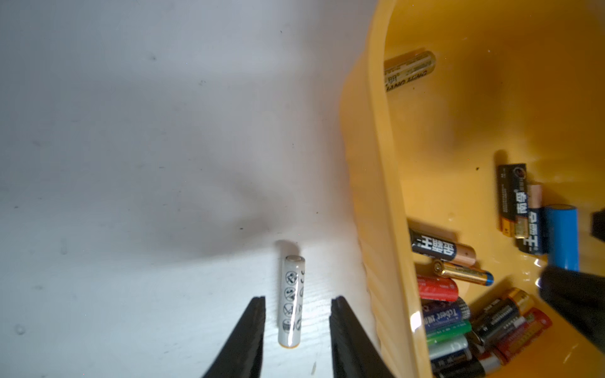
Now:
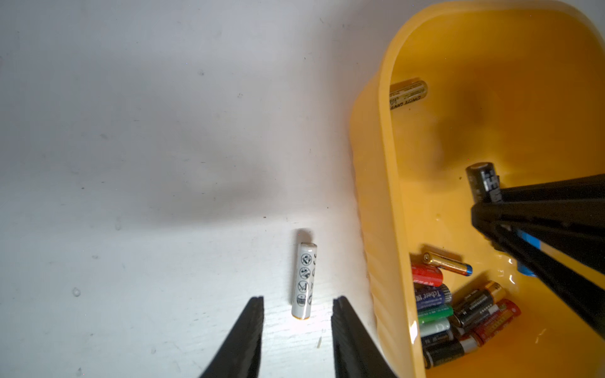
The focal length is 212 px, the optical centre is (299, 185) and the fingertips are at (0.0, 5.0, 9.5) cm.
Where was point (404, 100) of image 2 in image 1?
[406, 77]
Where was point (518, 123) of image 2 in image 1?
[549, 98]
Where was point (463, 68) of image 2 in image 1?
[480, 32]
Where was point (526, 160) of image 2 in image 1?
[557, 142]
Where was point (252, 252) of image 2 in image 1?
[229, 271]
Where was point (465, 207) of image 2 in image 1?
[483, 203]
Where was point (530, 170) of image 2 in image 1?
[563, 154]
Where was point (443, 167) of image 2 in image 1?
[455, 156]
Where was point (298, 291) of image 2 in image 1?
[284, 315]
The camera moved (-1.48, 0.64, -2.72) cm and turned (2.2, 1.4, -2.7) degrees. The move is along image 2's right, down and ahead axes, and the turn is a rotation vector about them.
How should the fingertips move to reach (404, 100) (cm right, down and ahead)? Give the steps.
Match in image 1: (406, 77)
Lens distortion: small
Without the rotation = (406, 77) rotated by (-2.2, -1.4, 2.7) degrees = (402, 93)
Disparity in y = 93 - 100 = -7 px, too small to triangulate
Depth ~ 16.3 cm
Right of the camera ~ 8.0 cm
Down from the camera ~ -6.1 cm
From the fingertips = (right, down, depth) - fingertips = (8.0, -6.1, 16.3) - (0.0, 5.0, 9.5) = (8.0, -11.1, 6.8) cm
Between the fingers? no
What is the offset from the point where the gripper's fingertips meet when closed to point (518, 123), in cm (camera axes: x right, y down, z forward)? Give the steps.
Match in image 1: (549, 98)
Lens distortion: small
Without the rotation = (549, 98) rotated by (-2.2, -1.4, 2.7) degrees = (537, 121)
Disparity in x = 537 - 518 = 19 px
Pixels from centre = 537 - 299 = 238 px
Depth = (focal length * move right - pixels from centre * move ahead) / disparity = (212 * (-1.48) - 238 * (-2.72)) / 19 = (-313.76 - (-647.36)) / 19 = 333.6 / 19 = 17.6 cm
Right of the camera ~ 18.2 cm
Down from the camera ~ -4.8 cm
From the fingertips = (right, down, depth) - fingertips = (18.2, -4.8, 17.6) - (0.0, 5.0, 9.5) = (18.2, -9.8, 8.1) cm
Between the fingers? no
